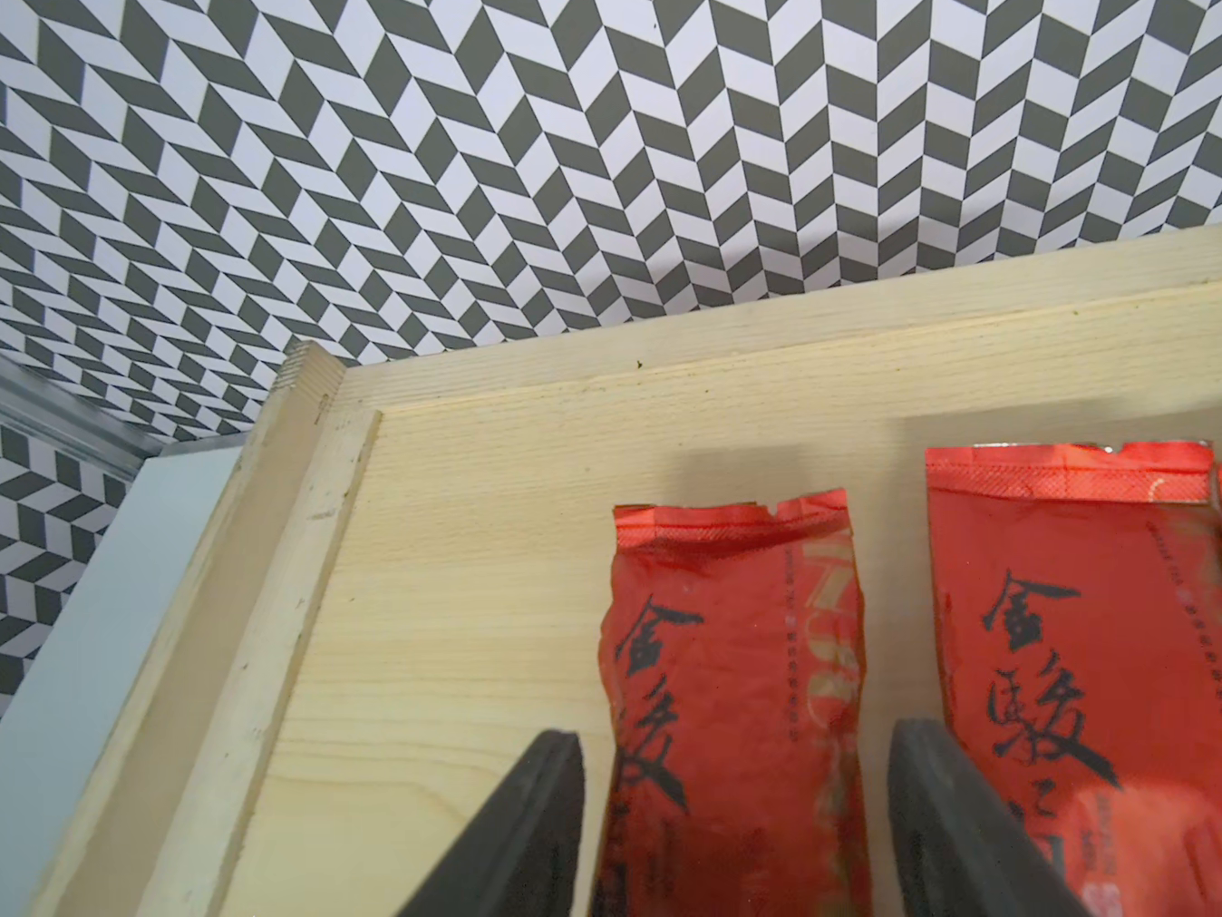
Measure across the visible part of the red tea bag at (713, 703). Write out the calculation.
True span: about 4.0 cm
Endpoints: (609, 703), (860, 703)
Apparent span = 860 - 609 = 251 px
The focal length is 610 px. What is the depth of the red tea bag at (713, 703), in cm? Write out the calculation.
Distance = focal length * true span / apparent span = 610 * 4.0 / 251 = 9.7 cm
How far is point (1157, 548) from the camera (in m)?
0.12
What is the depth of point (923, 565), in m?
0.14
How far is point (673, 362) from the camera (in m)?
0.18
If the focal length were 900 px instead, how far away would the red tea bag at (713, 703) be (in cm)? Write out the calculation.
Distance = focal length * true span / apparent span = 900 * 4.0 / 251 = 14.3 cm
